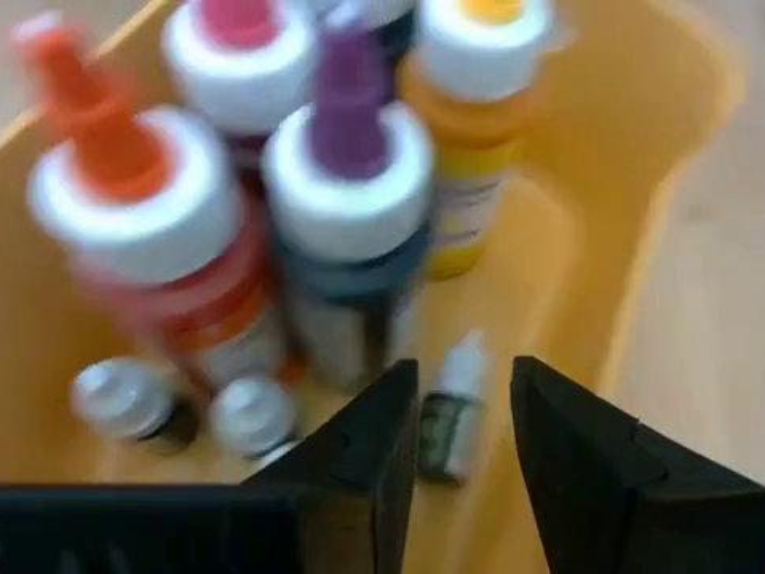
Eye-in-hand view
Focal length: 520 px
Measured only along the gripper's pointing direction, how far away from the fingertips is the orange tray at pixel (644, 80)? 7.4 centimeters.
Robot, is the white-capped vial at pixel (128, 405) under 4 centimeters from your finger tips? No.
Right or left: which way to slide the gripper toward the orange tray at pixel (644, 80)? Right.
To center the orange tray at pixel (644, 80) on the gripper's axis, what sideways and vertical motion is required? Right 5.8 centimeters; up 6.3 centimeters.
